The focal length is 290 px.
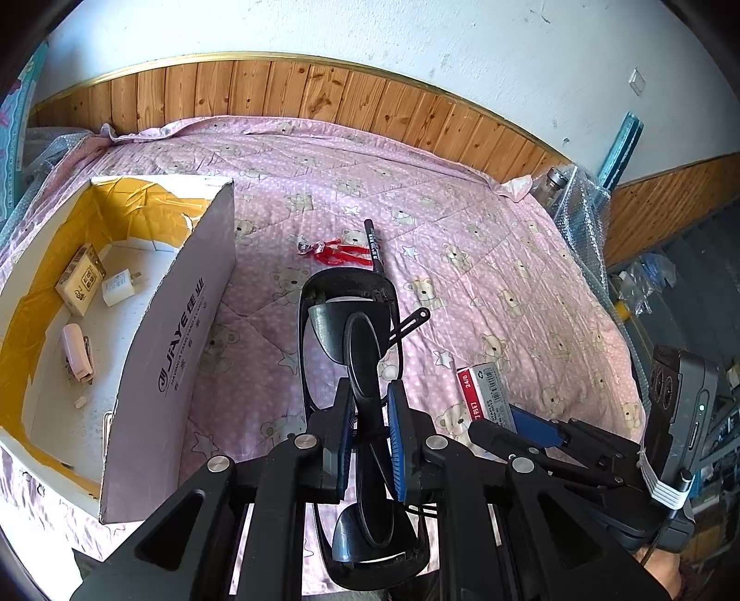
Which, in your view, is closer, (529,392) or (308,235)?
(529,392)

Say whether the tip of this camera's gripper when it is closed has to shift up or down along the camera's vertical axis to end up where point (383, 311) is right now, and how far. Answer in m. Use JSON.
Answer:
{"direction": "up", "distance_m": 0.035}

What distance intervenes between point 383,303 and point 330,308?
2.4 cm

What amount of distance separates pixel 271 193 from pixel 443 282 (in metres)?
0.321

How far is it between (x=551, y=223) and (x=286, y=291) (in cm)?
76.9

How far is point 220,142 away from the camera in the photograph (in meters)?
0.496

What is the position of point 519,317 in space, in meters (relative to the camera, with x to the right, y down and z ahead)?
(0.250, 0.007, 0.429)

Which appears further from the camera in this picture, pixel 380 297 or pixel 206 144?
pixel 206 144

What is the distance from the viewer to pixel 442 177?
68.6 centimetres

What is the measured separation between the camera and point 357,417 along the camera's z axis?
108 mm

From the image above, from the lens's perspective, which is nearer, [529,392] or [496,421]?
[496,421]

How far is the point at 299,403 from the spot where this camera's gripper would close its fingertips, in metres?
0.150

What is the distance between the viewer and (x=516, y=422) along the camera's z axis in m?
0.183

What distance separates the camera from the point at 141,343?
0.424ft

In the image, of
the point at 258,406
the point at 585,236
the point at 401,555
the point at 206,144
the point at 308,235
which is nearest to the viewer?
the point at 401,555

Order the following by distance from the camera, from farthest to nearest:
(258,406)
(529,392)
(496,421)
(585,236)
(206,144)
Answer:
(585,236) → (206,144) → (529,392) → (258,406) → (496,421)

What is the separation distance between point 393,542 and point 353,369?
0.243ft

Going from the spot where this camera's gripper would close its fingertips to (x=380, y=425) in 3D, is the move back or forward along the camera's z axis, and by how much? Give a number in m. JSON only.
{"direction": "back", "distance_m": 0.023}

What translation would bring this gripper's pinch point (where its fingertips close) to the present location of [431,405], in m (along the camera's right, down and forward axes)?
(0.068, 0.065, 0.164)

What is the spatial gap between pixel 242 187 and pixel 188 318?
0.322m

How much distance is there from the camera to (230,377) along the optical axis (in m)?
0.247

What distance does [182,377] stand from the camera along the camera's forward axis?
19.5cm

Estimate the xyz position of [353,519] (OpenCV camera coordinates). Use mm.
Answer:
(-7, 82, 91)

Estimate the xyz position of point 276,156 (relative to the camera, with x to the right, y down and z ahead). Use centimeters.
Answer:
(-20.0, -33.7, 52.1)

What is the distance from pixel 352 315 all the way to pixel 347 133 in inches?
26.32

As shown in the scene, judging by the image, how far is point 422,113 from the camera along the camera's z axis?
0.587 meters

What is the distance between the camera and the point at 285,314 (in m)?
0.310
